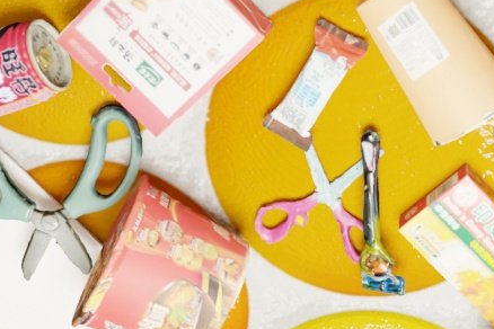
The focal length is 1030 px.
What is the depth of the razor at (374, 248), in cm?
85.6
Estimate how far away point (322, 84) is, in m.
0.817
